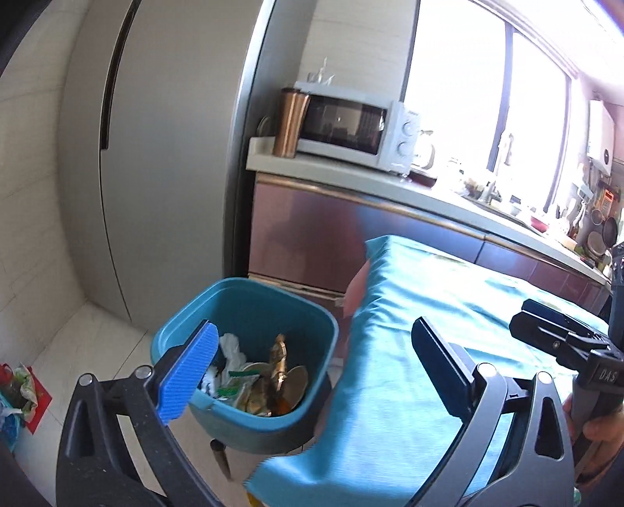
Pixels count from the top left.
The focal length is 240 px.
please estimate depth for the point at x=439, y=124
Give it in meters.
I'd say 1.046 m.

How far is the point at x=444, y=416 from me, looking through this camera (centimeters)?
Its depth is about 14.4 cm.

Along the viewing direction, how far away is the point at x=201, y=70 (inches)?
The depth is 15.8 in.

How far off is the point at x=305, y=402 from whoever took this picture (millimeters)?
It's roughly 196 mm from the lens.

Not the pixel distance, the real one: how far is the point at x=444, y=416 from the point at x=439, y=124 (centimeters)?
I get 135.8 cm.

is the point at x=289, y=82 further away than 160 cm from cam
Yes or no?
no

